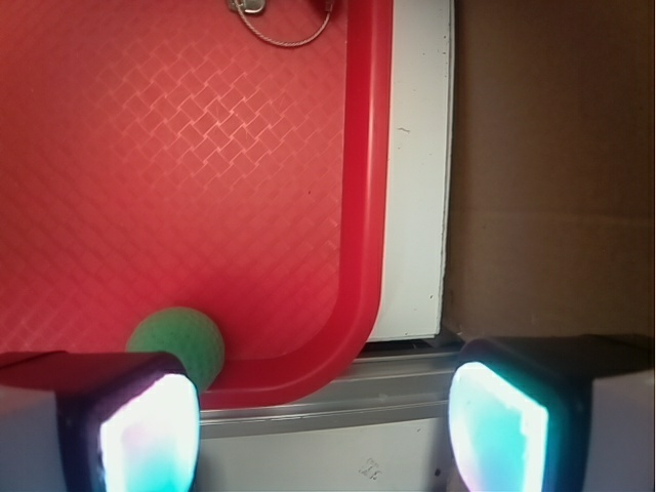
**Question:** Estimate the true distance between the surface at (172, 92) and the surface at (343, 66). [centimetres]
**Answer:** 8.1 centimeters

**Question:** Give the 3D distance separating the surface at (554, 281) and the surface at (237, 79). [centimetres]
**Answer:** 16.1 centimeters

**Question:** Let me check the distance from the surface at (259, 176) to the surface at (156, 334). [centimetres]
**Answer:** 8.3 centimeters

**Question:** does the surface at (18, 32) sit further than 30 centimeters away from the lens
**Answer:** No

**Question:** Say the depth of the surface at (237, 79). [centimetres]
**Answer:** 15.3 centimeters

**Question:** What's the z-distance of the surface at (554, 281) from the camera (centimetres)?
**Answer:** 13.0 centimeters

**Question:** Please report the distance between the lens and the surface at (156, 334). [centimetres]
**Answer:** 13.2 centimeters

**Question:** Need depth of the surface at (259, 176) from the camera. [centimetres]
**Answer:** 16.2 centimeters

